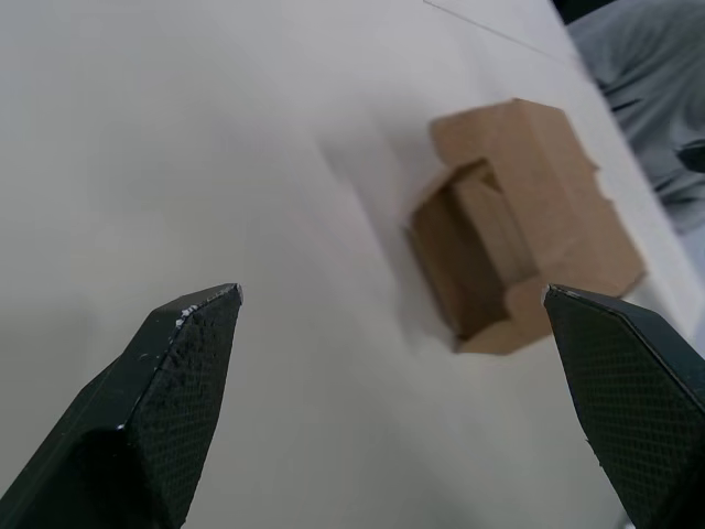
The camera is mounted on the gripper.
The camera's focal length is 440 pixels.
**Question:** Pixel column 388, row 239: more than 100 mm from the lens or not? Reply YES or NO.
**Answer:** YES.

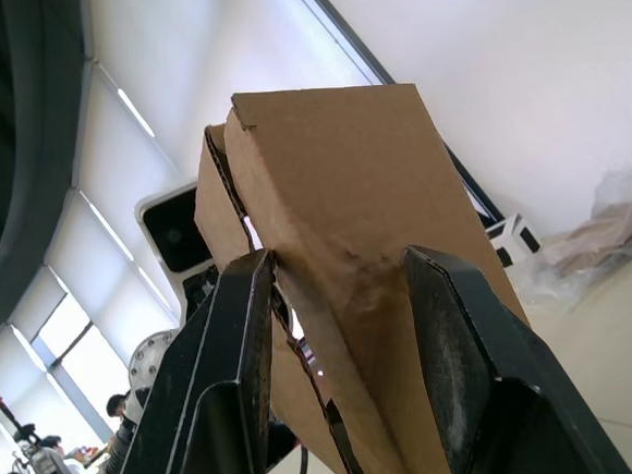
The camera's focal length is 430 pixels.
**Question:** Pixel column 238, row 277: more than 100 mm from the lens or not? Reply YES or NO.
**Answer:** NO.

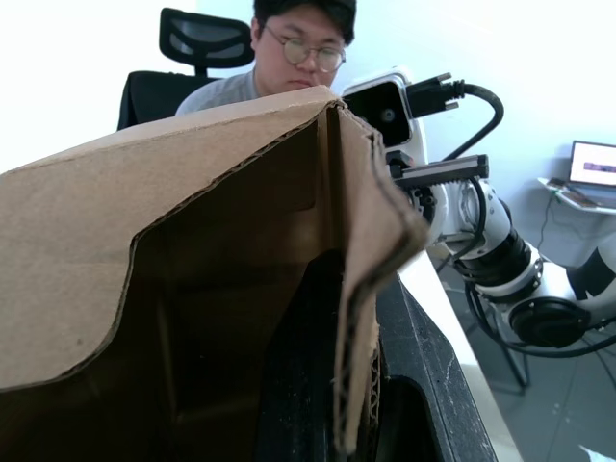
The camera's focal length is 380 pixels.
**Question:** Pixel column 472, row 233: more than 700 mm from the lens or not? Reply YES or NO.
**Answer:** NO.

